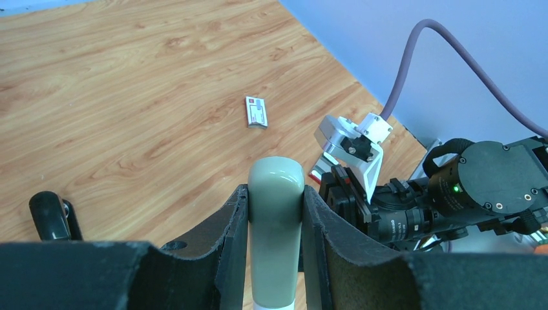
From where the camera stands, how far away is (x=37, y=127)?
16.02 inches

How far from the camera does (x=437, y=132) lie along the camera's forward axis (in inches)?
29.14

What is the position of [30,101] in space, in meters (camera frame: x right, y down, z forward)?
(-0.377, -0.086, 0.420)

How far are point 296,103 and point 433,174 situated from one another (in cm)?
41.3

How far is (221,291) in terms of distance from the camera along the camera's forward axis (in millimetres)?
67

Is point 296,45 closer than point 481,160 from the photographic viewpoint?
No

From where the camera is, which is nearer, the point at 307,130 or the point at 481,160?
the point at 481,160

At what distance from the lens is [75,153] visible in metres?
0.41

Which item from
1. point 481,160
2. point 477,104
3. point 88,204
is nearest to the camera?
point 481,160

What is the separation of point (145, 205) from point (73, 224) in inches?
3.46

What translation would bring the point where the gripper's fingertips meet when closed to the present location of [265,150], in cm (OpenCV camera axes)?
(-2.5, -3.0, 38.7)

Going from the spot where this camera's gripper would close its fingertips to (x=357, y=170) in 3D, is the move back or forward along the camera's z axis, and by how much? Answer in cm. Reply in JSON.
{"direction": "forward", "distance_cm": 10.0}

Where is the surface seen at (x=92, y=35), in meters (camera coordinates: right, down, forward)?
(-0.345, -0.225, 0.512)

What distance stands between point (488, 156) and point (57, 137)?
1.730ft

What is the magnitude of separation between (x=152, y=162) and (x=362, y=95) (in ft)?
1.76

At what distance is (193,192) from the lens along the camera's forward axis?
0.45 meters

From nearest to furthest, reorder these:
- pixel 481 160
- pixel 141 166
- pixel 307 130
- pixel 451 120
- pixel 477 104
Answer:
pixel 481 160
pixel 141 166
pixel 307 130
pixel 477 104
pixel 451 120

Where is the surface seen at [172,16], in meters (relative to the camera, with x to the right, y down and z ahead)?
(-0.233, -0.310, 0.608)

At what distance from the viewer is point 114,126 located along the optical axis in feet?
1.48

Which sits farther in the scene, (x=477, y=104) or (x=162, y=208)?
(x=477, y=104)

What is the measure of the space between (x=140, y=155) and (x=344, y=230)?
1.413 feet

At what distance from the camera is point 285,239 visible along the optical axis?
14.6 centimetres

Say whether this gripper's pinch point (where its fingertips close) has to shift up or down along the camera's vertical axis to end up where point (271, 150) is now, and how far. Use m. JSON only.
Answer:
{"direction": "up", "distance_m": 0.032}

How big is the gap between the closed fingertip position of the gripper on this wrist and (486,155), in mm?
169

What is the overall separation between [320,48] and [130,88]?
48.8 cm

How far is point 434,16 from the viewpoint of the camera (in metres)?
0.62

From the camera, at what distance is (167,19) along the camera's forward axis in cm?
59.9
